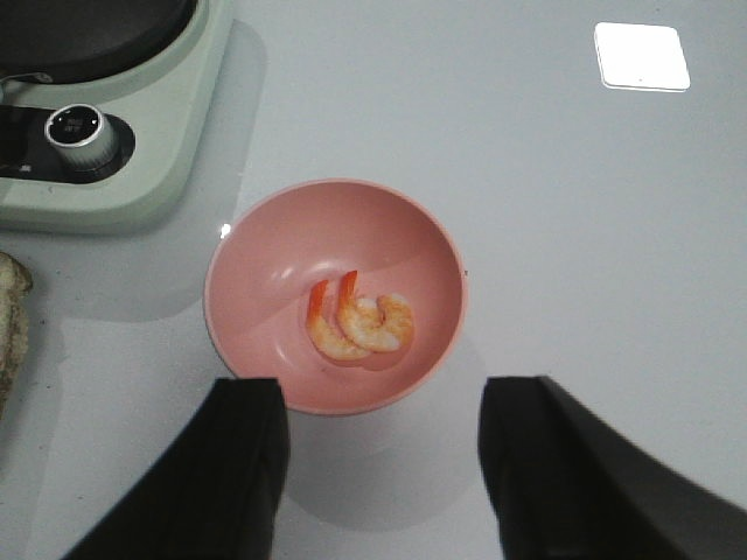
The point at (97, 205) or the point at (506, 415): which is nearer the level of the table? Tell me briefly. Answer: The point at (97, 205) is lower.
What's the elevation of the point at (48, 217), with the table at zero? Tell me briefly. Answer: It's 5.1 cm up.
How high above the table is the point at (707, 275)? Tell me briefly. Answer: It's 0.0 cm up.
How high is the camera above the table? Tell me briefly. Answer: The camera is at 32.9 cm.
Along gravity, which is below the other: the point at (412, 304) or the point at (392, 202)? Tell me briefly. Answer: The point at (412, 304) is lower.
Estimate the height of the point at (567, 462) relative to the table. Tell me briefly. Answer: It's 23.9 cm up.
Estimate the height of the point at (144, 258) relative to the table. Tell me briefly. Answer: Its height is 0.0 cm.
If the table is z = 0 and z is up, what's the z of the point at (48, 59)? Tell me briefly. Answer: It's 7.7 cm up.
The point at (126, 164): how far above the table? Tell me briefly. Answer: It's 6.0 cm up.
